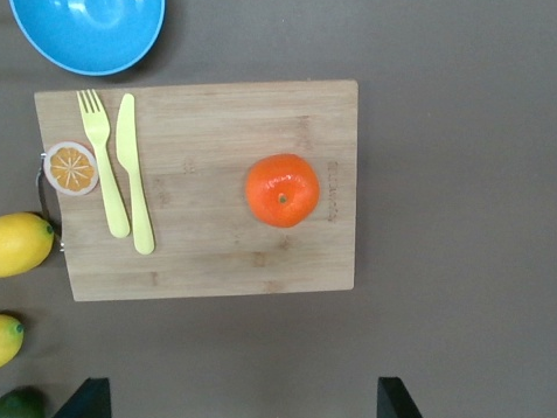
1. The surface at (96, 162) is how far from the camera? (Unit: cm)
Roughly 46.9 cm from the viewpoint.
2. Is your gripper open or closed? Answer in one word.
Open
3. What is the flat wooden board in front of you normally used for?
Cutting food on
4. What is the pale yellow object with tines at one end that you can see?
It is a fork.
